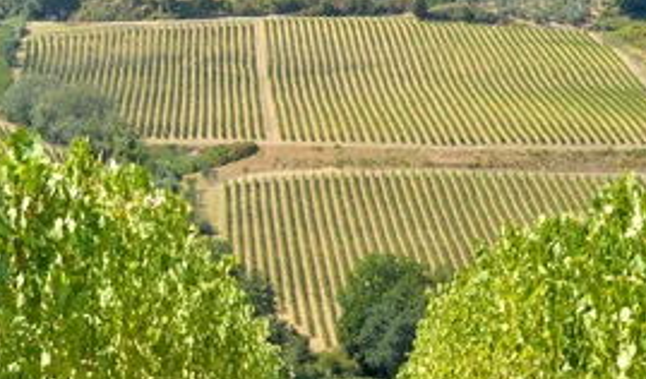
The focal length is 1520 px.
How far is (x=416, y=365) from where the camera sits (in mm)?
38274

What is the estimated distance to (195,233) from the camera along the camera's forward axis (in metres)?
26.8

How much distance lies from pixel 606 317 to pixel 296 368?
61.8 m

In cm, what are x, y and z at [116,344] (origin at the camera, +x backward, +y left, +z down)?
(-1755, 240, 180)

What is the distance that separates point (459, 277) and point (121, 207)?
46.4ft

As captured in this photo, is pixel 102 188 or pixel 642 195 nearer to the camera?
pixel 642 195

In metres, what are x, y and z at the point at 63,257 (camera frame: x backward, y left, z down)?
(-14.60, 2.50, 0.66)

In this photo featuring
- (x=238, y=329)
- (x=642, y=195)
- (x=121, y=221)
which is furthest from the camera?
(x=238, y=329)

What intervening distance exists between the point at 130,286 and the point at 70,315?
3705 mm

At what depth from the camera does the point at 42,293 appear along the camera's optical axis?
13635 mm

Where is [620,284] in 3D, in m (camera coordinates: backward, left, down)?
(-15.26, -3.00, 0.96)

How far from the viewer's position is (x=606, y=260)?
55.7 feet

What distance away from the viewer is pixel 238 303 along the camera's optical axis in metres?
33.9

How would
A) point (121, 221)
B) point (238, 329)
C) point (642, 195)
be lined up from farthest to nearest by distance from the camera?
1. point (238, 329)
2. point (121, 221)
3. point (642, 195)

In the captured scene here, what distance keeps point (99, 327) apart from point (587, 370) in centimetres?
561

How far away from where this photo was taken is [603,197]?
17927mm

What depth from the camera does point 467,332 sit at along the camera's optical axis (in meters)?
27.3

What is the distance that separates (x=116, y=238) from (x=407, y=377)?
2595cm

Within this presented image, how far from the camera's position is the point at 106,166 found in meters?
20.6

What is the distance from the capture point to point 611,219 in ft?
57.1

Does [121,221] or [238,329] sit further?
[238,329]

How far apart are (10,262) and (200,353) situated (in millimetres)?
11249
